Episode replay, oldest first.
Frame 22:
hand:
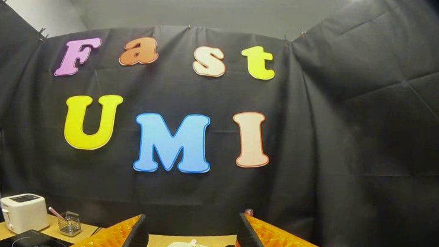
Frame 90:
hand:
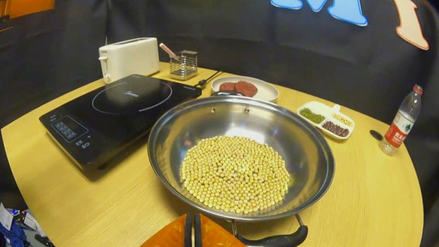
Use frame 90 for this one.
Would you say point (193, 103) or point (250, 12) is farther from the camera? Point (250, 12)
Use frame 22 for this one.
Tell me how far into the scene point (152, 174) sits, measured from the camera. 31.8 inches
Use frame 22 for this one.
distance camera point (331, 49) 33.1 inches
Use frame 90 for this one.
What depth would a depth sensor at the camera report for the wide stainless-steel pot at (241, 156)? 12.3 inches
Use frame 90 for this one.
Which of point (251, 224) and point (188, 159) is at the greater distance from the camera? Point (188, 159)
